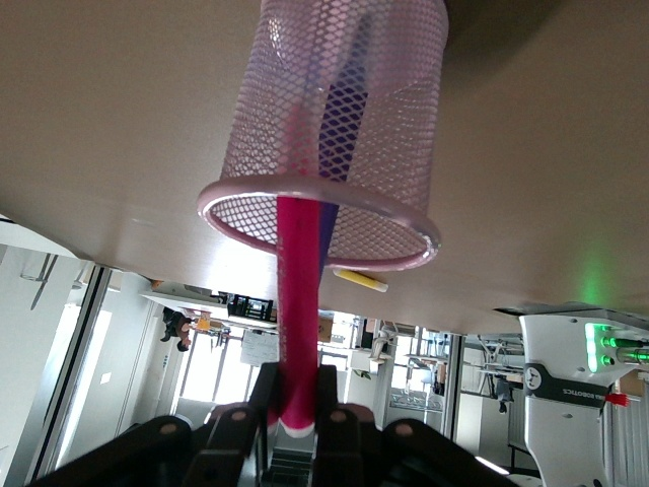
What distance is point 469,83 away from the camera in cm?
18.5

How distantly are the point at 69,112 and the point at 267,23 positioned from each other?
0.22 m

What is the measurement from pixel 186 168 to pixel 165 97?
11.1cm

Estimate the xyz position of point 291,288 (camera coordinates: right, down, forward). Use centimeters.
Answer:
(-1.2, 1.5, 13.5)

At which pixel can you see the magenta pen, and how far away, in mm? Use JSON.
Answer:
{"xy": [296, 303], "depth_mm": 135}

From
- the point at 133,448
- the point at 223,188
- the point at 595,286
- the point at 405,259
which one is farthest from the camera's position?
the point at 595,286

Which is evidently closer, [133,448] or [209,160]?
[133,448]

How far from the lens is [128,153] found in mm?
333

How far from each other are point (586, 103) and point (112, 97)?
272 mm

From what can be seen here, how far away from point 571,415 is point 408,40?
2.228 feet

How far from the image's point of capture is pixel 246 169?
12.7 cm

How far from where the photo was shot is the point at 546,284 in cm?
51.9

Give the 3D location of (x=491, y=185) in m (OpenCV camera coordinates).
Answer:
(0.117, -0.043, 0.280)

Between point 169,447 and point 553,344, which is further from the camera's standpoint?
point 553,344

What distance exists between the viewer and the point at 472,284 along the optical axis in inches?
23.28

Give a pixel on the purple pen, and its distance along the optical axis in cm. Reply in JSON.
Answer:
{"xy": [343, 122], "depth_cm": 12.0}

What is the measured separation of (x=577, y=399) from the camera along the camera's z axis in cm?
60.6

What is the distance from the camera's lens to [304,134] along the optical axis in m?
0.12

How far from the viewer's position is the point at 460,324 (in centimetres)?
105.3
